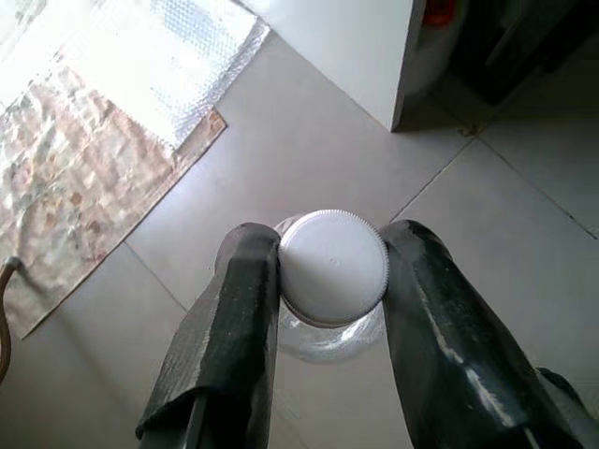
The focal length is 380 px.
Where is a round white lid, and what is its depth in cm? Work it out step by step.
Position in the image: (333, 261)
Edge pixels: (333, 210), (333, 326)
Apparent size = 326 - 210 = 116 px
Real size ~ 2.7 cm
Distance = focal length * real size / apparent size = 380 * 2.7 / 116 = 8.8 cm
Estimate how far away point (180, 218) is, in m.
0.725
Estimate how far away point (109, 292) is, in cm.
75.7
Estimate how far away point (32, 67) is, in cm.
80.0
